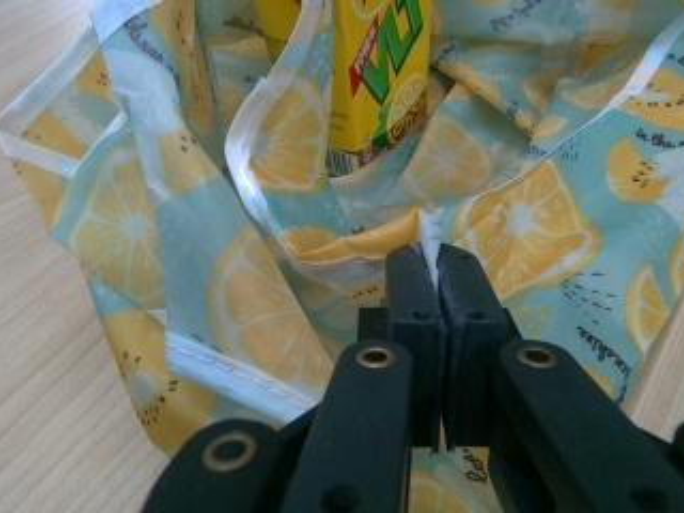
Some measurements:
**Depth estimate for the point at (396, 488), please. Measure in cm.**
Depth: 5 centimeters.

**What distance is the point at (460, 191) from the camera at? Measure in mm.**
211 millimeters.

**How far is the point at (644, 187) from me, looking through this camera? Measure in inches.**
Looks like 6 inches.

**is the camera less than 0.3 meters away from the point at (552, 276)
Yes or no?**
yes

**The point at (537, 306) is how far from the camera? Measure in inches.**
Close to 4 inches.

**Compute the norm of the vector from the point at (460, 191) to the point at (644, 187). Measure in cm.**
8 centimeters or so.

